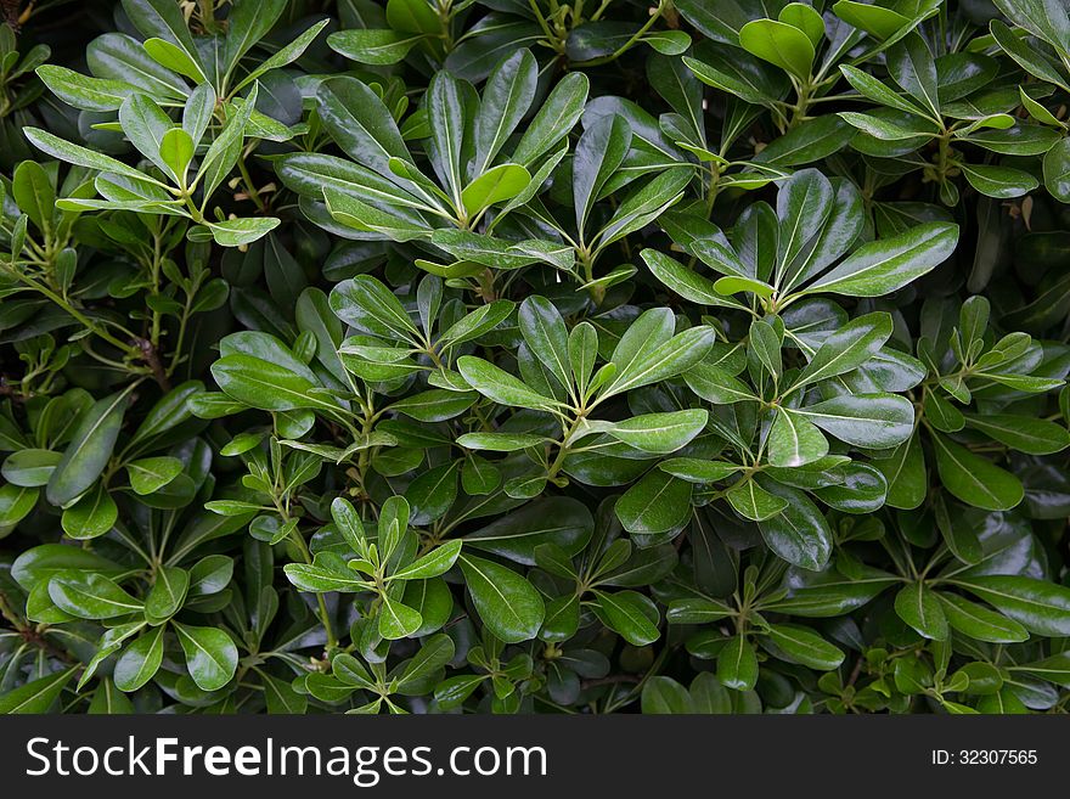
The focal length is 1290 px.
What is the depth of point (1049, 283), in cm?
69.6
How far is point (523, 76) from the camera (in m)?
0.62
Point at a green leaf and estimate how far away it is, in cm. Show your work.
Location: (890, 262)
Edges: (805, 292), (957, 234)
Apparent span = sqrt((957 - 805)^2 + (292 - 234)^2) = 163 px
Actual span ≈ 7.5 cm
Depth = focal length * actual span / apparent span = 1290 * 7.5 / 163 = 59.4 cm
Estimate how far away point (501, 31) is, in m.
0.66
